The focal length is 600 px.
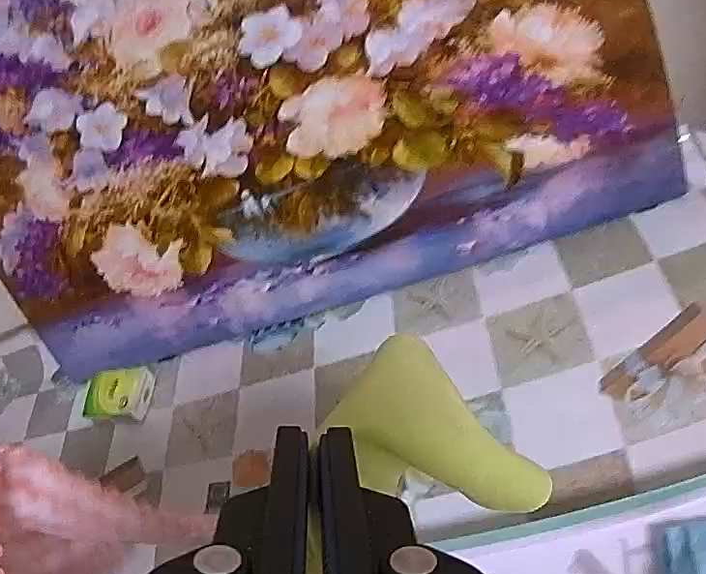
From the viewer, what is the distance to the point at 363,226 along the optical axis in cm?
45.1

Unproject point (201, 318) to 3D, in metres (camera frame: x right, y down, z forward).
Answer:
(-0.131, 0.028, 0.506)

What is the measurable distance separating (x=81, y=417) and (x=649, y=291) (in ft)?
1.667

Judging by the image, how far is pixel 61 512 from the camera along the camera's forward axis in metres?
0.195

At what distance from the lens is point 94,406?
1.624 feet

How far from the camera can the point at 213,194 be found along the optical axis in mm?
445

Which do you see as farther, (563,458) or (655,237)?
(655,237)

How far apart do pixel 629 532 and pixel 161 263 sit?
40.1cm

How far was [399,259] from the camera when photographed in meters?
0.463

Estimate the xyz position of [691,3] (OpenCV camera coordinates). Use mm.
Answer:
(292, -237, 404)

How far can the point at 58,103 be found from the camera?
40.9 cm

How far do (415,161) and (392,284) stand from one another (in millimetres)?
104

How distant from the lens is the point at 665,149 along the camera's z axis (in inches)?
15.73

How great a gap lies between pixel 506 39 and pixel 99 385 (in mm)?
449

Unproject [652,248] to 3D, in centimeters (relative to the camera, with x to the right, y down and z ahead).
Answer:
(22.2, -2.8, 40.1)

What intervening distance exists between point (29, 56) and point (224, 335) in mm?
290

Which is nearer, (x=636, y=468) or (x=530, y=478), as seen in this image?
(x=530, y=478)

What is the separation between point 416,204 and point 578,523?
0.252 metres

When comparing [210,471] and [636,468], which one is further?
[210,471]

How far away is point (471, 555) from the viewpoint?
0.311 m

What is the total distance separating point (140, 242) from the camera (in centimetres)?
47.0

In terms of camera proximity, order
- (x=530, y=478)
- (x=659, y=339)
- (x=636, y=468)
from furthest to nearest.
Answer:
(x=659, y=339) → (x=636, y=468) → (x=530, y=478)

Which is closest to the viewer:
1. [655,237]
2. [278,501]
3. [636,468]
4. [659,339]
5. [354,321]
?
[278,501]
